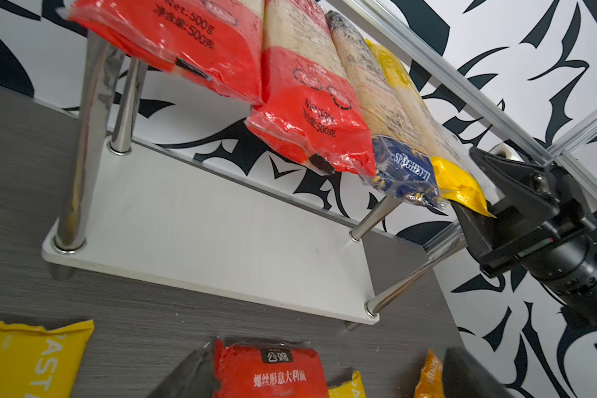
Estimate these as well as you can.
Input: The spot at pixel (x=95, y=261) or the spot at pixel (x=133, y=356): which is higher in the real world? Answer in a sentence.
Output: It's the spot at pixel (x=95, y=261).
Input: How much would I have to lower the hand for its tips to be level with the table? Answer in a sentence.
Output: The drop is 35 centimeters.
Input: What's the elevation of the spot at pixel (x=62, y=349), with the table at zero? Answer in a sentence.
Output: Its height is 3 centimeters.
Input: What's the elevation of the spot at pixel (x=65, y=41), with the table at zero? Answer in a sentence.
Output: It's 11 centimeters up.
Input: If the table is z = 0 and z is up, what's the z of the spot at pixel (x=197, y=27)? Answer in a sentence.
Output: Its height is 37 centimeters.
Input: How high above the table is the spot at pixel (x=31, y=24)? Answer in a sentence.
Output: Its height is 11 centimeters.
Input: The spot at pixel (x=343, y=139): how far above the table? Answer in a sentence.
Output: Its height is 37 centimeters.
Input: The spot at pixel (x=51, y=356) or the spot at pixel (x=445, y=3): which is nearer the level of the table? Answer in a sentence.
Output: The spot at pixel (x=51, y=356) is lower.
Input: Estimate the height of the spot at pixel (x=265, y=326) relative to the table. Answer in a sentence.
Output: Its height is 0 centimeters.
